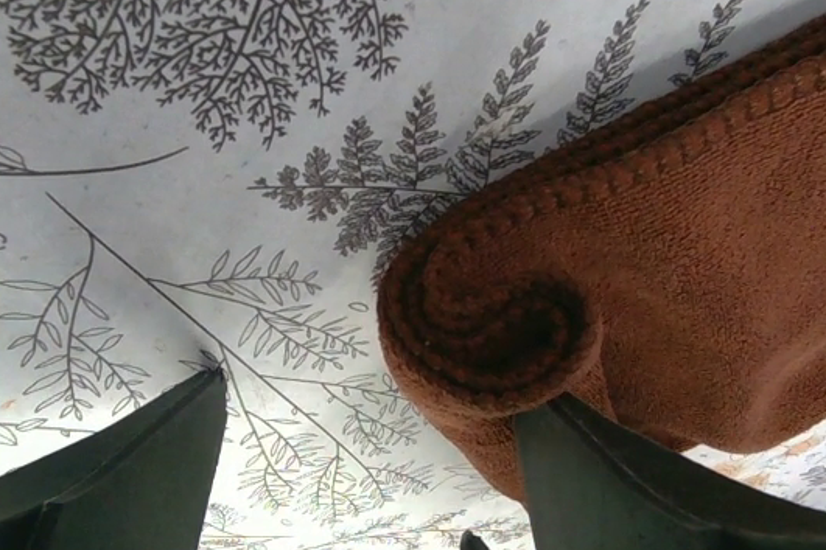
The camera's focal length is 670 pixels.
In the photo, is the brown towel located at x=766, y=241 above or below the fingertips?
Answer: above
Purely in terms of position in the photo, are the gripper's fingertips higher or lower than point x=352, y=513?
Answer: higher
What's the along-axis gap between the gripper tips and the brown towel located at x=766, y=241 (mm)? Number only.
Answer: 21
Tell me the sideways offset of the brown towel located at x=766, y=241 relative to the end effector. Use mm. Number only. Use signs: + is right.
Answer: +87
